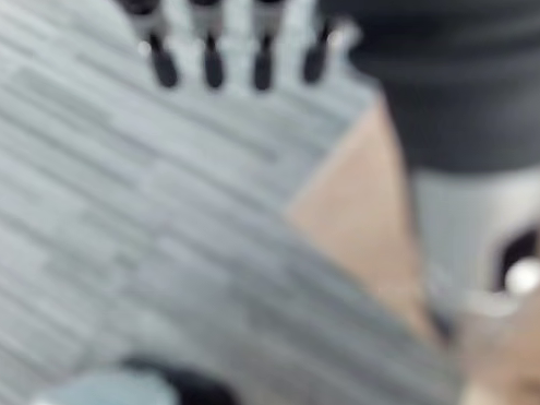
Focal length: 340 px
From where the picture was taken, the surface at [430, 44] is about 0.096 meters away.
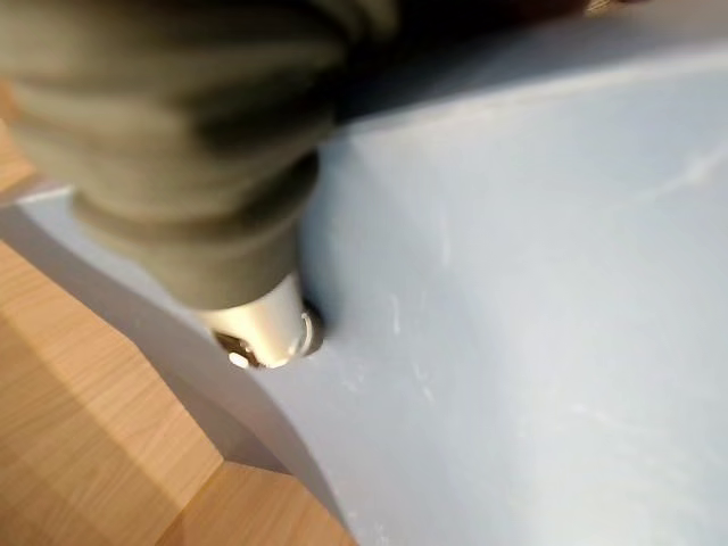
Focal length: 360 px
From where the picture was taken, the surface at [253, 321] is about 0.086 meters away.
